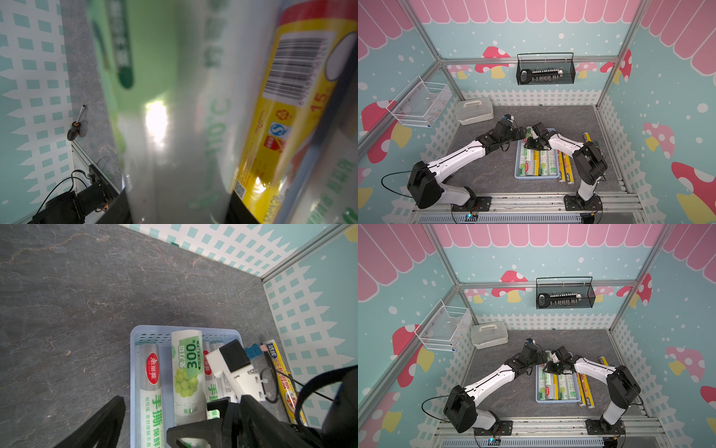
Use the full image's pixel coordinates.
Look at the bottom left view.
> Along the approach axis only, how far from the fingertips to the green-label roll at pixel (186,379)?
around 55 mm
